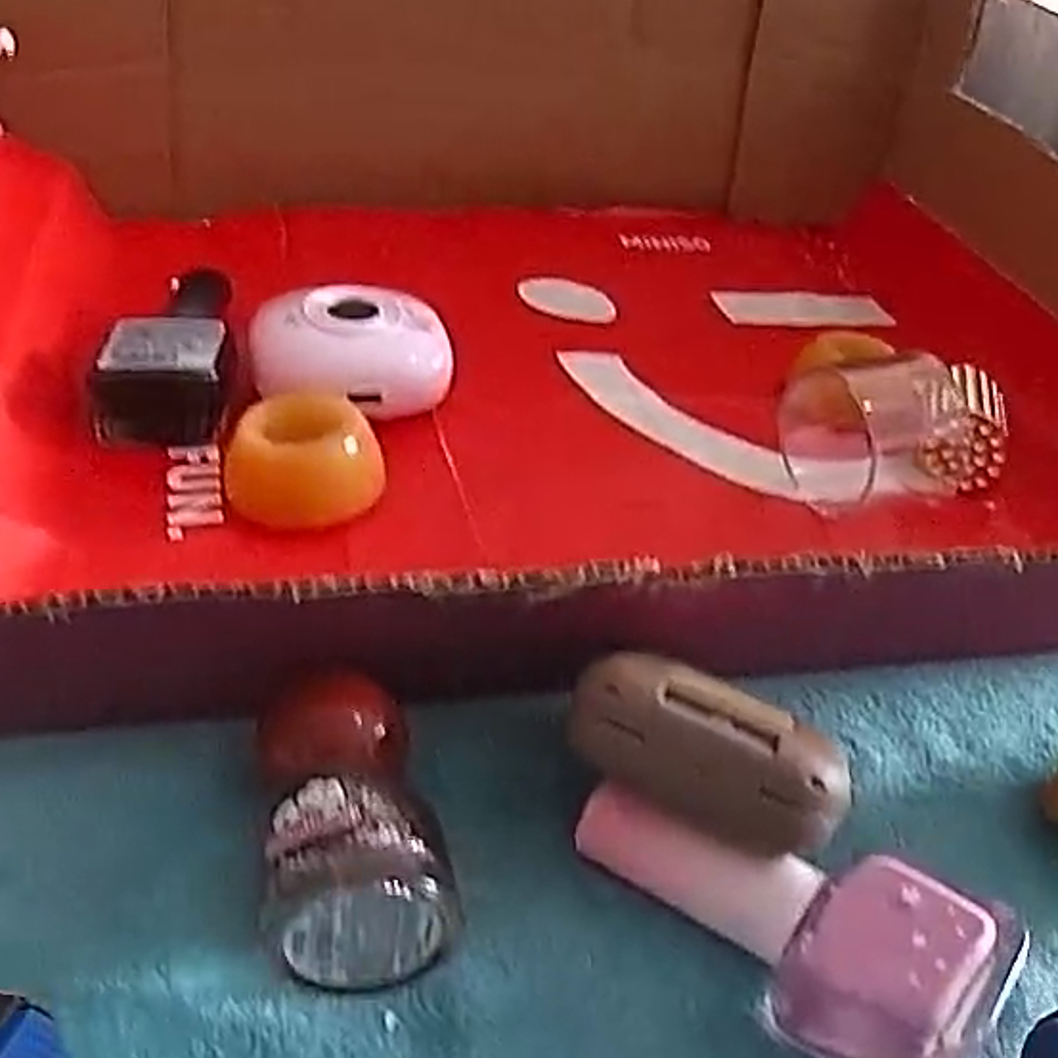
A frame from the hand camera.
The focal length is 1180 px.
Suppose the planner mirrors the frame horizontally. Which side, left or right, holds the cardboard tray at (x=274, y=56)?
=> Right.
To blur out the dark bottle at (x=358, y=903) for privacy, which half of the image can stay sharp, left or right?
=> Right.
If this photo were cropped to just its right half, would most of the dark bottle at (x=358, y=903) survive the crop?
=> No.
